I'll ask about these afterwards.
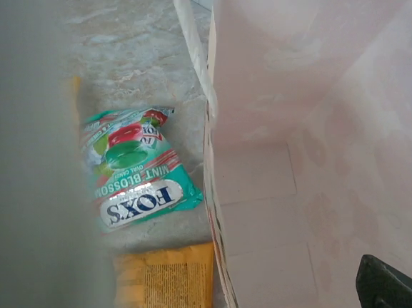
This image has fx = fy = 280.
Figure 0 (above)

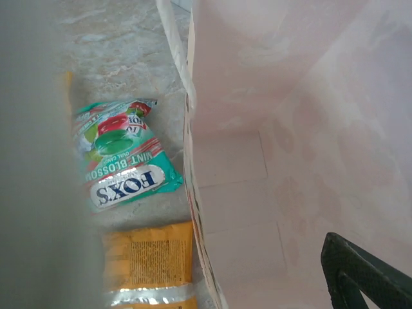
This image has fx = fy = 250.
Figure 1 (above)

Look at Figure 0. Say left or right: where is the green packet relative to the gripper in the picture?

Left

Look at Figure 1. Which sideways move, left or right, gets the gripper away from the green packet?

Right

